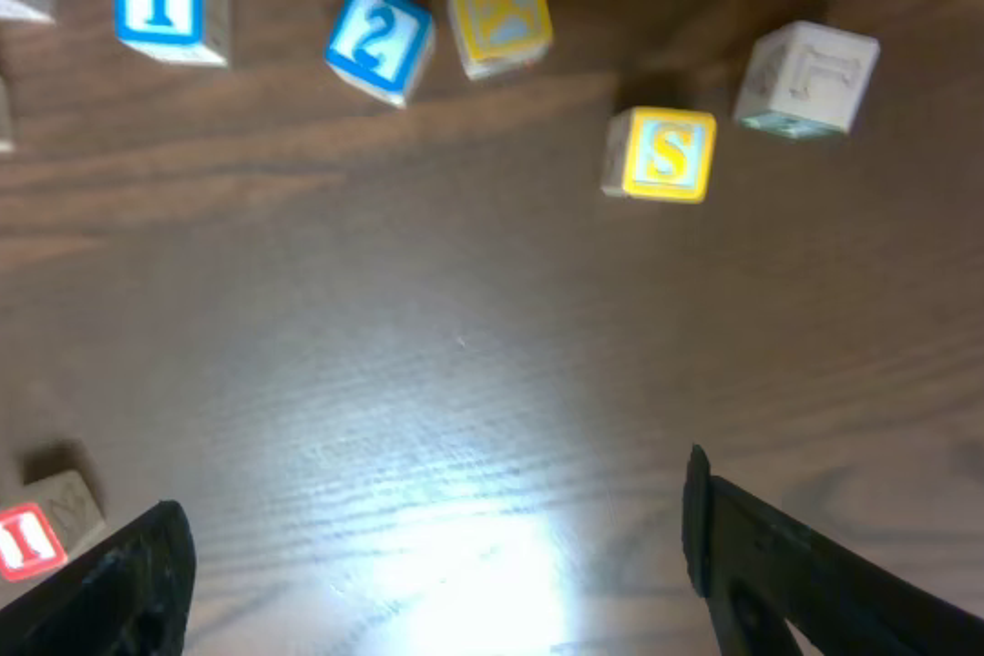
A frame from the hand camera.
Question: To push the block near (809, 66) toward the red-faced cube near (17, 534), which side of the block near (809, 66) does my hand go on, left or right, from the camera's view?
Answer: Right.

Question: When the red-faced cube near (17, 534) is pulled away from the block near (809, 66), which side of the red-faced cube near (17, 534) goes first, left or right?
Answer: Left.

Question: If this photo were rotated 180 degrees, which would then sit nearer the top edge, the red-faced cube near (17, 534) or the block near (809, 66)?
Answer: The red-faced cube.

